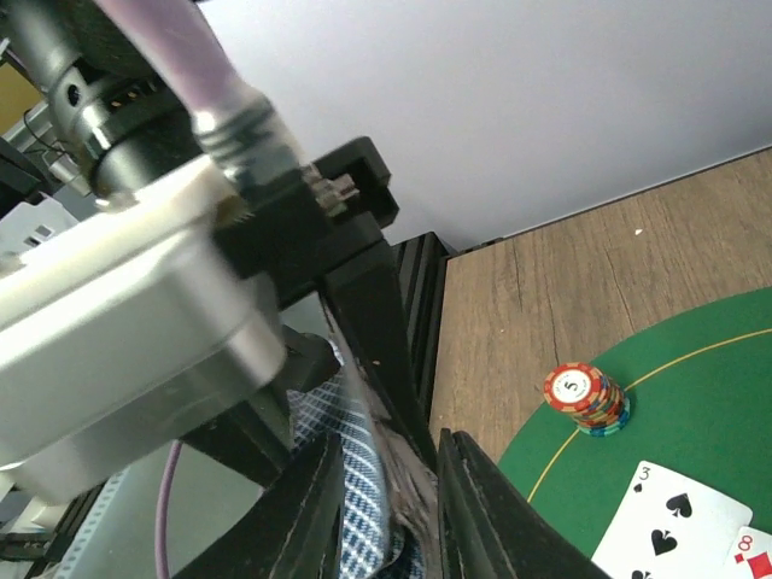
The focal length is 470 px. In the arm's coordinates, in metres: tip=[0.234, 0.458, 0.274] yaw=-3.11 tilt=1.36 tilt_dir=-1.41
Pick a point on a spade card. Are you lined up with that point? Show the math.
Spade card: at (673, 527)
Spot straight below the gripper: (391, 459)
Gap right in the picture ≈ 0.043 m
Gap up in the picture ≈ 0.072 m (measured in the arm's xy plane; from this camera angle, the point appears below the landing spot)
Picture right, in the arm's axes = (cos(yaw), sin(yaw)) = (cos(-3.11), sin(-3.11)) = (-1.000, -0.032)
Picture up, in the arm's axes = (-sin(yaw), cos(yaw)) = (0.032, -1.000)
Move = gap right * picture right + gap up * picture up = 0.043 * (-1.000, -0.032) + 0.072 * (0.032, -1.000) = (-0.041, -0.073) m
Target = tip + move = (0.234, 0.458) + (-0.041, -0.073) = (0.193, 0.385) m
Distance to move = sqrt((-0.041)^2 + (-0.073)^2) = 0.084 m
Lined up (within 0.02 m)? 0.084 >= 0.02, so no
